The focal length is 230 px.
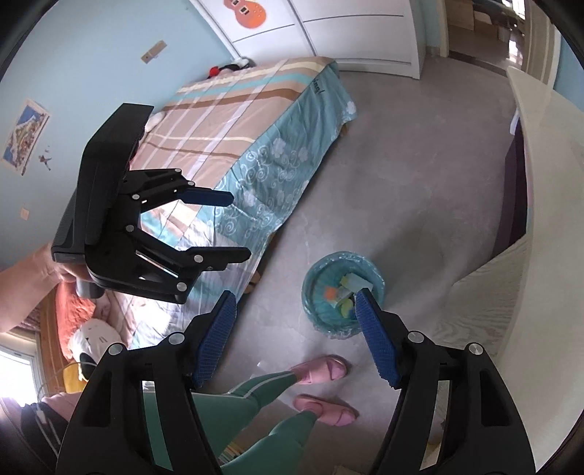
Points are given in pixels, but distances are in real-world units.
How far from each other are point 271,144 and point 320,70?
42.6 centimetres

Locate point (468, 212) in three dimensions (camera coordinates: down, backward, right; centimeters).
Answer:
(-11.0, -73.0, 72.2)

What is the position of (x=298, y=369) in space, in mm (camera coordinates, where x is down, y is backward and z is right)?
(486, -736, 10)

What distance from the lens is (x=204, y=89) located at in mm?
1117

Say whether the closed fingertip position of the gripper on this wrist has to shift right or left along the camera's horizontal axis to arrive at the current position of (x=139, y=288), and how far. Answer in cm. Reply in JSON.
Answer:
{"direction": "left", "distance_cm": 10.1}

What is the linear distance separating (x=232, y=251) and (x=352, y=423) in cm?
88.3

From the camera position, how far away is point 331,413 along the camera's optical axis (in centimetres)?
64.4

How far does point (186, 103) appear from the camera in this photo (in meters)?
1.16

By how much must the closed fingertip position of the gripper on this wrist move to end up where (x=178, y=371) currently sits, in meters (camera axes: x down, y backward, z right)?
(0.007, 0.072, -0.040)

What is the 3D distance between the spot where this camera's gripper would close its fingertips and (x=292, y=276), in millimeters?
829

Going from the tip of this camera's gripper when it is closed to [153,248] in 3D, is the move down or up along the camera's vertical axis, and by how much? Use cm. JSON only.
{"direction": "up", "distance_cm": 3.0}

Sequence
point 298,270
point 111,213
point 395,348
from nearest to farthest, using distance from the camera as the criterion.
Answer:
point 395,348 < point 111,213 < point 298,270

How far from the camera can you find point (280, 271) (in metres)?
0.98

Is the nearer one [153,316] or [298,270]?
[153,316]

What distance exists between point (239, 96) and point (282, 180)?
1.592ft

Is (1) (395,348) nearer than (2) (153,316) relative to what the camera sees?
Yes

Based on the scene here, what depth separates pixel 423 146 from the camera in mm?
909

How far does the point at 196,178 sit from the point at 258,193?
0.799 ft

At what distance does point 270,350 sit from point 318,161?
84.8cm

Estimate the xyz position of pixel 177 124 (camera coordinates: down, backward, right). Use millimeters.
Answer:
(-677, -1068, -701)

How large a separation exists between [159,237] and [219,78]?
3.579 feet

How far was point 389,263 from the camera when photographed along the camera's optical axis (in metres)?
0.81

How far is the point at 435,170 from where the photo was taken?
84.9 cm

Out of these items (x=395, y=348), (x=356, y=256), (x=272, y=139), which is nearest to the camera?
(x=395, y=348)

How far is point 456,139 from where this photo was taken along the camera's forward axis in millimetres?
847

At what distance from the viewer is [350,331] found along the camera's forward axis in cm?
54.2

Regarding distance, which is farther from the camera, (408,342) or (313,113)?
(313,113)
